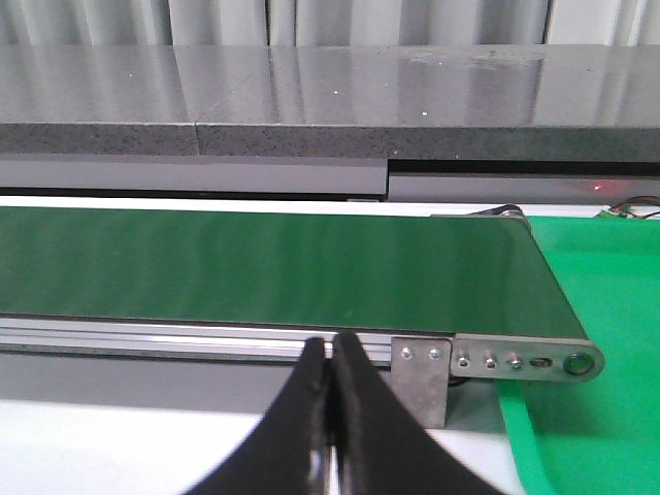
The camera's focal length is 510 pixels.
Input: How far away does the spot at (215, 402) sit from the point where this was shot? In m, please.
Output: 0.344
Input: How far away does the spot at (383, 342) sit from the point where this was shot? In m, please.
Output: 0.299
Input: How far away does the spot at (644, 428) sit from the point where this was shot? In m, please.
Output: 0.312
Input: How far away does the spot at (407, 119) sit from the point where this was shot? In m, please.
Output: 0.593
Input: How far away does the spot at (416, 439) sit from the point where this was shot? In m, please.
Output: 0.073
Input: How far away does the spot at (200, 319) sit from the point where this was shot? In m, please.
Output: 0.309
